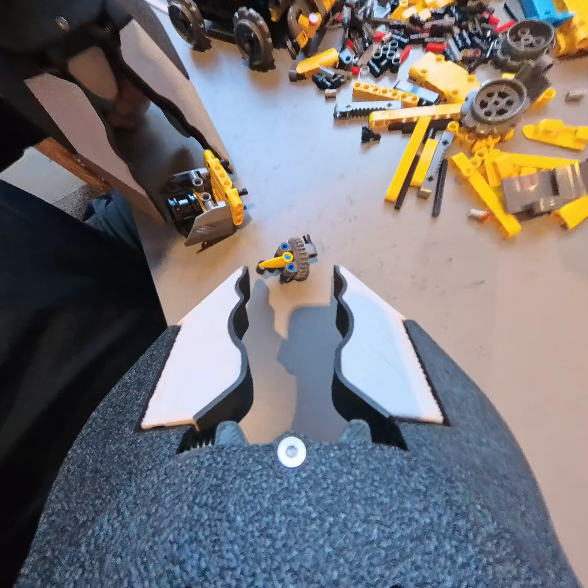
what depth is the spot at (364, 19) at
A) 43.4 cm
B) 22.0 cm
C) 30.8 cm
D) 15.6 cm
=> B) 22.0 cm
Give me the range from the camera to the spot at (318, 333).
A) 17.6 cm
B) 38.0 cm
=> A) 17.6 cm
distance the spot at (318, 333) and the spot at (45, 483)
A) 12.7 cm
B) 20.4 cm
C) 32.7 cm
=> B) 20.4 cm
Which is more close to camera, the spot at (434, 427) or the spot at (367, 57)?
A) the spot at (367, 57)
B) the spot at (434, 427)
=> B) the spot at (434, 427)
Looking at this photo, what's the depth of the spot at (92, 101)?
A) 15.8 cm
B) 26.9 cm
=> A) 15.8 cm
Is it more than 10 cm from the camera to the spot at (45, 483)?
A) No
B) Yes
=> B) Yes
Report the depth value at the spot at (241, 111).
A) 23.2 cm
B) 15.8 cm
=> A) 23.2 cm
